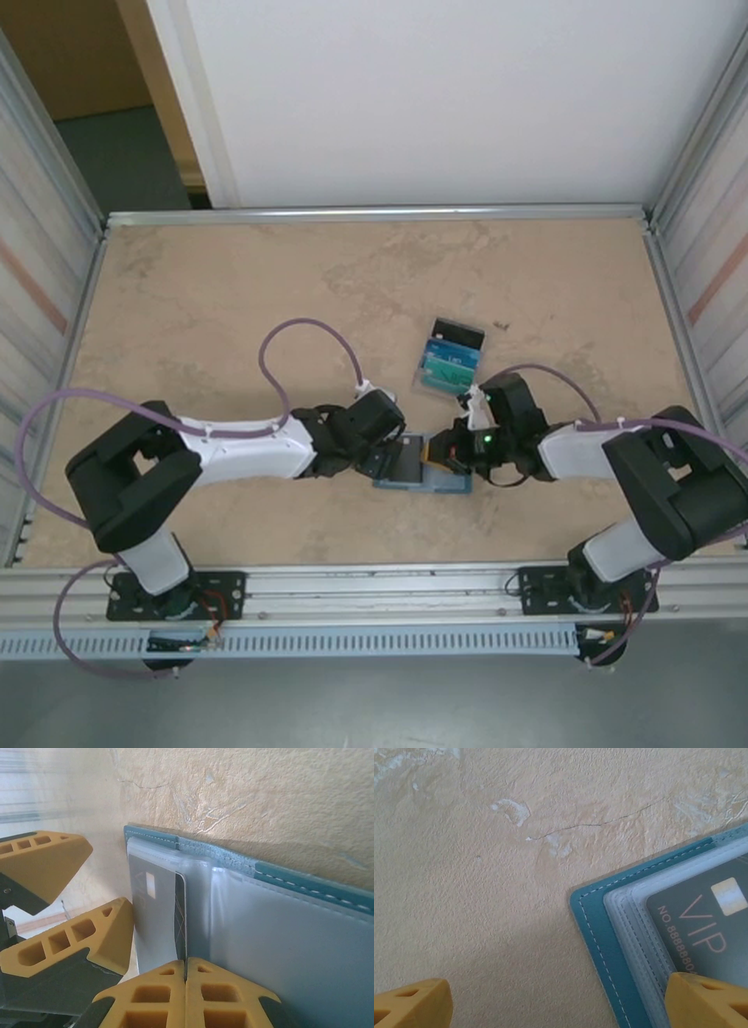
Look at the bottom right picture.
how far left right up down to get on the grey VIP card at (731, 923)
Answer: 2.2 in to the right; 0.8 in up.
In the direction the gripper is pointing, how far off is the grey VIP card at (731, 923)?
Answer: 0.3 in.
